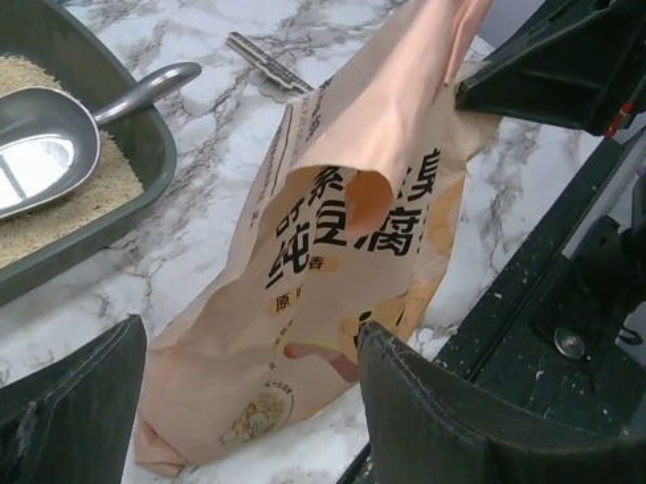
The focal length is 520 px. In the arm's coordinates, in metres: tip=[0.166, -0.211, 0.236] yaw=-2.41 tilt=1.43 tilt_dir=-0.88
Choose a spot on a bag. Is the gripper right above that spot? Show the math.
Bag: at (237, 374)
Where the gripper would land: (175, 471)
Gap right in the picture: about 0.018 m
Gap up in the picture: about 0.030 m
Picture right, in the arm's axes = (cos(yaw), sin(yaw)) = (cos(-2.41), sin(-2.41)) = (-0.744, -0.668)
Picture up, in the arm's axes = (-sin(yaw), cos(yaw)) = (0.668, -0.744)
Move = gap right * picture right + gap up * picture up = 0.018 * (-0.744, -0.668) + 0.030 * (0.668, -0.744) = (0.007, -0.034) m
Target = tip + move = (0.166, -0.211) + (0.007, -0.034) = (0.173, -0.245) m
Length of the move = sqrt(0.007^2 + (-0.034)^2) = 0.035 m
Lined up (within 0.02 m)? 0.035 >= 0.02, so no
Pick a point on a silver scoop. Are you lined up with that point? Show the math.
Silver scoop: at (28, 148)
Where the gripper would land: (175, 471)
Gap right in the picture: about -0.130 m
Gap up in the picture: about 0.205 m
Picture right, in the arm's axes = (cos(yaw), sin(yaw)) = (cos(-2.41), sin(-2.41)) = (-0.744, -0.668)
Picture up, in the arm's axes = (-sin(yaw), cos(yaw)) = (0.668, -0.744)
Move = gap right * picture right + gap up * picture up = -0.130 * (-0.744, -0.668) + 0.205 * (0.668, -0.744) = (0.234, -0.066) m
Target = tip + move = (0.166, -0.211) + (0.234, -0.066) = (0.400, -0.277) m
Length of the move = sqrt(0.234^2 + (-0.066)^2) = 0.243 m
Lined up (within 0.02 m)? 0.243 >= 0.02, so no
